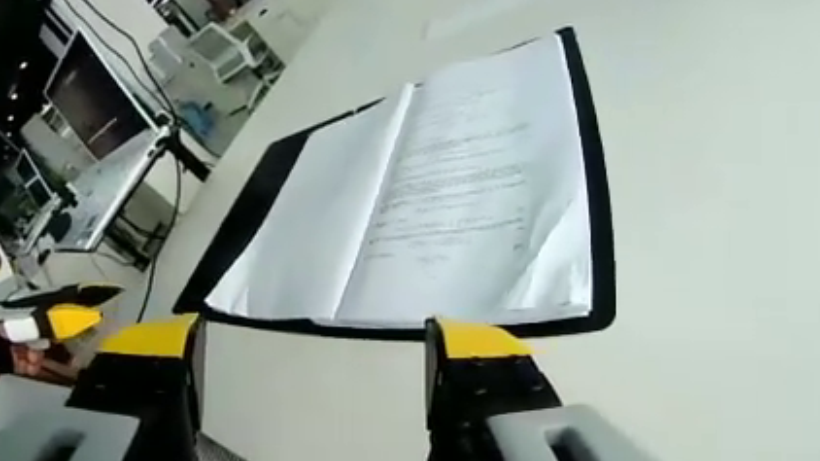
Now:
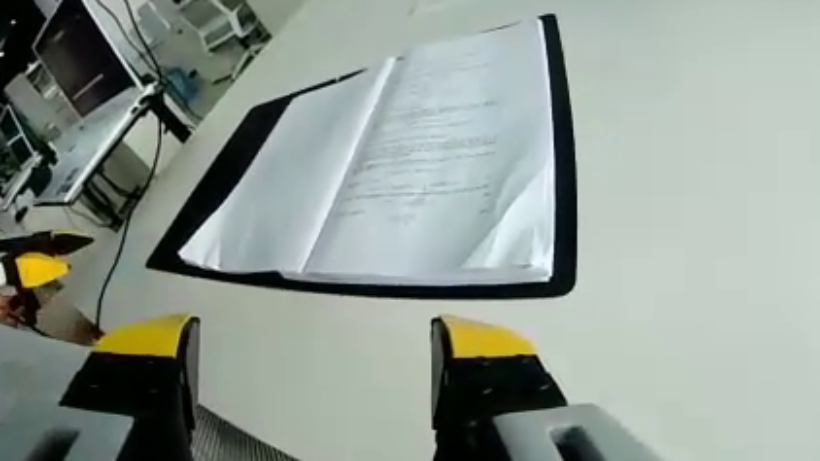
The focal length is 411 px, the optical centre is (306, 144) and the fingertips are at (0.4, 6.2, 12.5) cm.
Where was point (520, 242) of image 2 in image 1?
[558, 278]
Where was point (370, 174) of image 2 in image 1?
[397, 212]
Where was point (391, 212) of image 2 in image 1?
[422, 253]
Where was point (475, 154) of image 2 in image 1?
[504, 185]
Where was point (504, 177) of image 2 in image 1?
[537, 209]
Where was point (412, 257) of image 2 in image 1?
[448, 300]
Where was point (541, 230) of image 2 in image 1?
[578, 263]
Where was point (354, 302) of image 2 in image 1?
[386, 346]
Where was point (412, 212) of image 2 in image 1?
[445, 252]
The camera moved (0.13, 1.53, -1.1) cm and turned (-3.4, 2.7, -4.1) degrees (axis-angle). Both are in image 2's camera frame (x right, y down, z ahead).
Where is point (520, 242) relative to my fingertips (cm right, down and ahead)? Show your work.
Same point in image 1: (558, 278)
Lens distortion: too large to triangulate
Estimated depth ≈ 21.1 cm
Right of the camera ≈ 12.4 cm
Down from the camera ≈ 5.7 cm
Offset = (right, down, depth) − fingertips = (12.4, 5.7, 21.1) − (0.4, 6.2, 12.5) = (12.0, -0.5, 8.6) cm
If I closed now, would that point be between the fingertips? no
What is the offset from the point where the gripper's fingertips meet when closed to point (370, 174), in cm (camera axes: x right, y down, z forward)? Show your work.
Same point in image 1: (397, 212)
Lens distortion: too large to triangulate
Estimated depth ≈ 35.0 cm
Right of the camera = (x − centre x) × depth / focal length = (370 − 306) × 35.0 / 411 = 5.5 cm
Down from the camera = (y − centre y) × depth / focal length = (174 − 144) × 35.0 / 411 = 2.6 cm
Offset = (right, down, depth) − fingertips = (5.5, 2.6, 35.0) − (0.4, 6.2, 12.5) = (5.1, -3.6, 22.5) cm
If I closed now, would that point be between the fingertips? no
